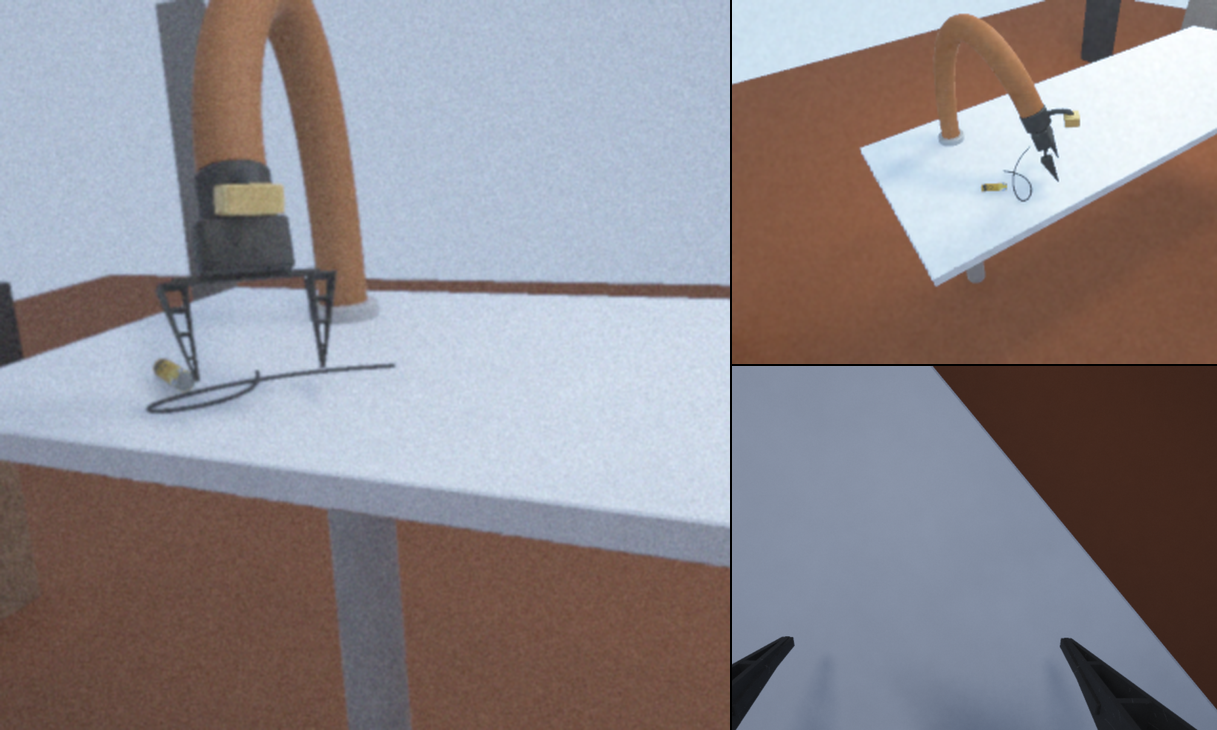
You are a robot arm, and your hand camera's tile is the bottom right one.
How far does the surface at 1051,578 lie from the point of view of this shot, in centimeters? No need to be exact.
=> 18
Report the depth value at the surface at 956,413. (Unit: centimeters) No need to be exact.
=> 19
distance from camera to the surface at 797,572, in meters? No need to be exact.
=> 0.17
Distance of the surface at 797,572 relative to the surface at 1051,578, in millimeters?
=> 135
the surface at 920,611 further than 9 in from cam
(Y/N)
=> N
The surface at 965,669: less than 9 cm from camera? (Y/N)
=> N
